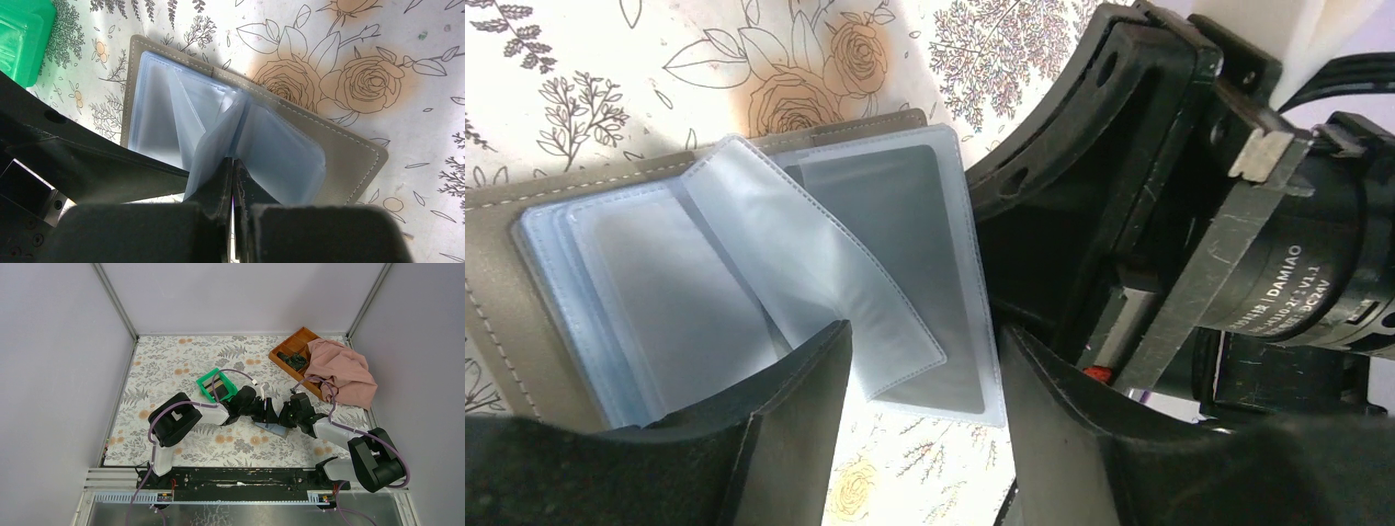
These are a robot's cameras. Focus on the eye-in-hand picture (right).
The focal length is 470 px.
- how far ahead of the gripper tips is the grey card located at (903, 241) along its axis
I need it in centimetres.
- Approximately 0.8 cm.
